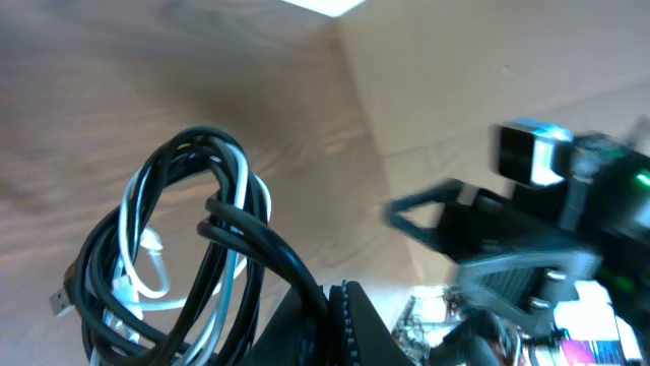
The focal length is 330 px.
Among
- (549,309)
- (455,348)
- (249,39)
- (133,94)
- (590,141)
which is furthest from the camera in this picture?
(455,348)

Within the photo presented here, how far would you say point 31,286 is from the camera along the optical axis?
284mm

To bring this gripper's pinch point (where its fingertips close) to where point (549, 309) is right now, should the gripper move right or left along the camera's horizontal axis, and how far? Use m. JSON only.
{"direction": "right", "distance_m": 0.132}

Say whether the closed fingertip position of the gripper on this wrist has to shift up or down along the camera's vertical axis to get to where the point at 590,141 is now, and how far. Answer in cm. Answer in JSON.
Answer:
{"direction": "up", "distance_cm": 6.2}

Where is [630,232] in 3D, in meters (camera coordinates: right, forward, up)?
(0.223, 0.240, -0.036)

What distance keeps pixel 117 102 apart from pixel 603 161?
18.35 inches

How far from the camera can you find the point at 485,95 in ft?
2.543

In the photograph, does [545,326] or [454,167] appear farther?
[454,167]

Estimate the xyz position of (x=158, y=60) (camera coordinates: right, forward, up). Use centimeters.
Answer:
(-22.3, 43.4, 16.3)

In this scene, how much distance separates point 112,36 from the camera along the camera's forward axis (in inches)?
15.36

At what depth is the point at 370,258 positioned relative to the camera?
2.569ft

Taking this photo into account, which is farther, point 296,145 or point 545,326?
point 296,145

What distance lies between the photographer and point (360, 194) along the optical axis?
0.810m

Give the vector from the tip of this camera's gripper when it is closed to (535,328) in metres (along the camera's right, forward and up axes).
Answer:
(0.124, 0.098, -0.052)

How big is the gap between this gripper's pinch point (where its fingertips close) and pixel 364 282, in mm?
674

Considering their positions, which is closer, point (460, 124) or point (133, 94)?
point (133, 94)

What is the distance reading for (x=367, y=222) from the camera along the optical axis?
0.809 meters

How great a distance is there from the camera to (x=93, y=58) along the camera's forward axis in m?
0.367

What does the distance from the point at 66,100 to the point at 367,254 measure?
0.621 metres

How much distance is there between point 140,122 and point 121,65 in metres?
0.071

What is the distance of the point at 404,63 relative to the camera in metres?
0.850

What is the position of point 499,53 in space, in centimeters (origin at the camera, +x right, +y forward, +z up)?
(38.8, 73.9, 29.3)

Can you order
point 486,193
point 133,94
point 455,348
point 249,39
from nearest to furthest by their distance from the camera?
point 486,193 < point 133,94 < point 249,39 < point 455,348

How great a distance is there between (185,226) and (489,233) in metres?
0.344

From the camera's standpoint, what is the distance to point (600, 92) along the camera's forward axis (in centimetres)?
66.8

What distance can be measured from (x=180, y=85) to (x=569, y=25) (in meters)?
0.750
